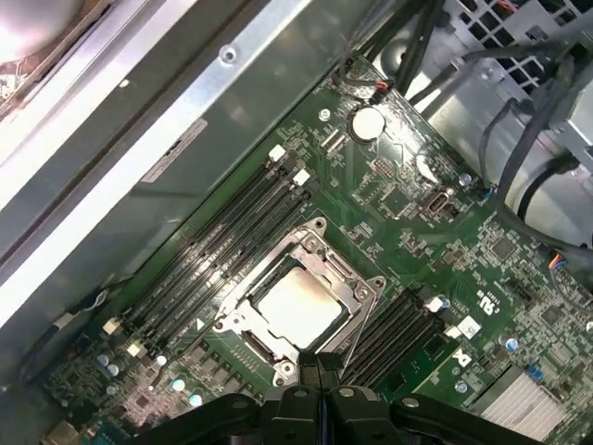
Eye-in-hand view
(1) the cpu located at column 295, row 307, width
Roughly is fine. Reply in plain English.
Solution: A grasp on the cpu located at column 295, row 307 requires a jaw opening of about 44mm.
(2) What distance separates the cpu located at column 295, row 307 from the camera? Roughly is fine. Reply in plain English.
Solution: From where the picture was taken, the cpu located at column 295, row 307 is about 237mm away.
